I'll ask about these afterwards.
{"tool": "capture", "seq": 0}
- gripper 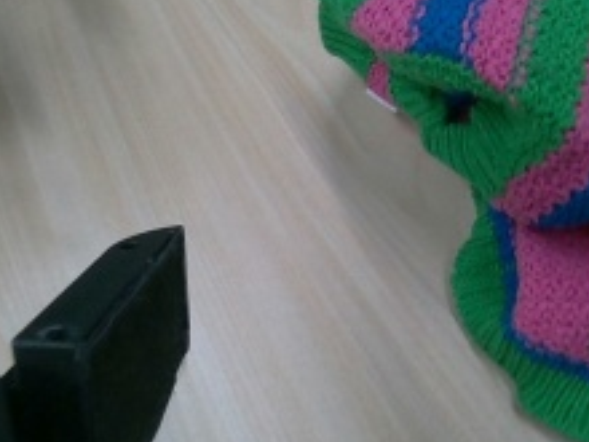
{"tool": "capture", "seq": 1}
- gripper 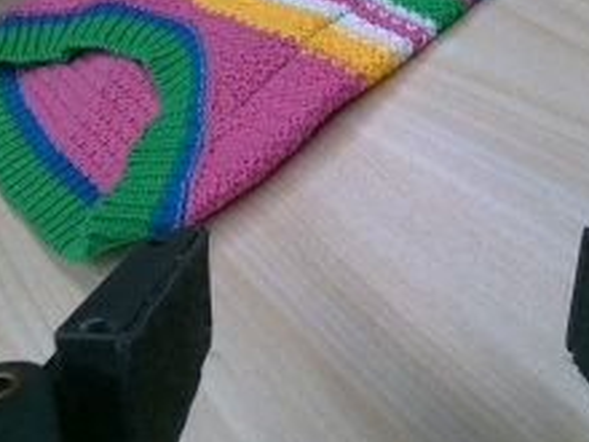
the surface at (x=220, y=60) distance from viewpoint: 197 millimeters
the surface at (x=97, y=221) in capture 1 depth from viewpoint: 174 millimeters
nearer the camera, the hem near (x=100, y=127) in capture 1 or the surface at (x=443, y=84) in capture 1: The surface at (x=443, y=84) in capture 1
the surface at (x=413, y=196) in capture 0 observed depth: 210 millimeters
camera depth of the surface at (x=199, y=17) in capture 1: 219 millimeters
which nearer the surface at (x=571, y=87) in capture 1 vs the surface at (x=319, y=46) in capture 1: The surface at (x=571, y=87) in capture 1
